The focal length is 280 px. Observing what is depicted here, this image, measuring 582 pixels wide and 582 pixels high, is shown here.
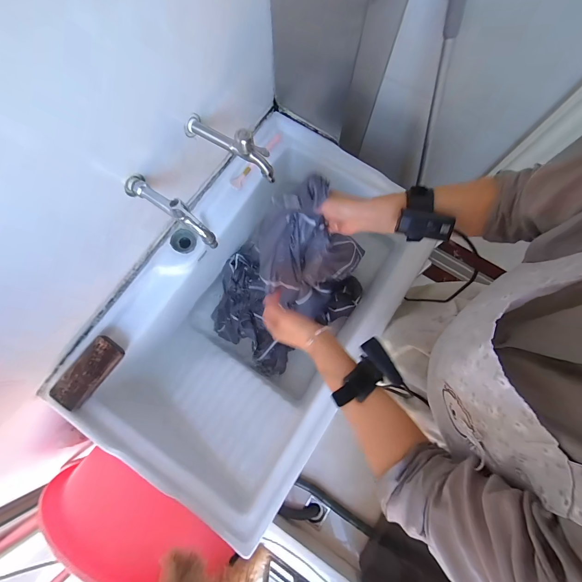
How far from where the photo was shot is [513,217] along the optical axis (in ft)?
1.152

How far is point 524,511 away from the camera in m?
0.190

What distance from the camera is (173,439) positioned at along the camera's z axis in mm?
589

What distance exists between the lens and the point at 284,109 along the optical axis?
696 millimetres

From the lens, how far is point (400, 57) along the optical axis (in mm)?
674

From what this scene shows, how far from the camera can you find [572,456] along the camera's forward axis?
173 millimetres

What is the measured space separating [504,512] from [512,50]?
2.915 feet

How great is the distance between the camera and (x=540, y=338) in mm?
223

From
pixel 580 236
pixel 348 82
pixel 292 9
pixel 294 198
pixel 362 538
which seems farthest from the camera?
pixel 362 538

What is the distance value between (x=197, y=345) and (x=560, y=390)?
0.675m

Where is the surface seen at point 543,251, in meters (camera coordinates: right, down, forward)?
(0.270, -0.043, 0.299)

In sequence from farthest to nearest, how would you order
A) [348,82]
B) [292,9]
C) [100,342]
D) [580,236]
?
[348,82] → [292,9] → [100,342] → [580,236]

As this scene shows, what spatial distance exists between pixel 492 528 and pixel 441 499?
0.230 ft

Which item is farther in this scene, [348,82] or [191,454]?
[348,82]

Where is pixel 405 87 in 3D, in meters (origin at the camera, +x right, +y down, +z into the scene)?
(0.303, -0.539, 0.744)

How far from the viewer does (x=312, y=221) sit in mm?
464

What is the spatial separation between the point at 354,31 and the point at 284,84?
0.222 meters

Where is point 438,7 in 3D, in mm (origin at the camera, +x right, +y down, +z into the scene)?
(306, -591, 583)

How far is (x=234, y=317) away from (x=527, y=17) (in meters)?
0.887

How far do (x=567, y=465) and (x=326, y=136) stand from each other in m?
0.716

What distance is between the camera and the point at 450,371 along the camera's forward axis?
0.277 m

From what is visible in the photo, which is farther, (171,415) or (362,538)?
(362,538)

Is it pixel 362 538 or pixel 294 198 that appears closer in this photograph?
pixel 294 198
